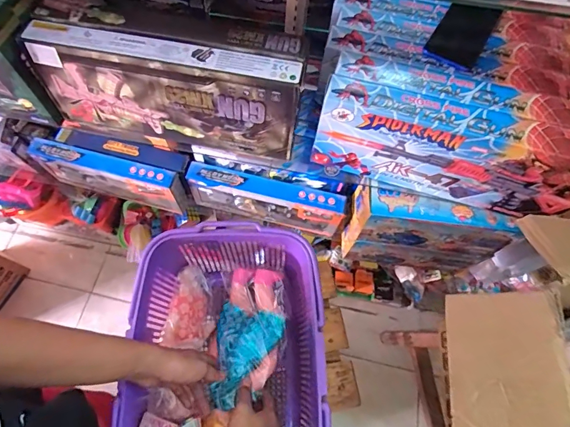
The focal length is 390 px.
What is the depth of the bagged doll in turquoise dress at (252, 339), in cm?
71.2
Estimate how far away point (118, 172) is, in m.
0.936
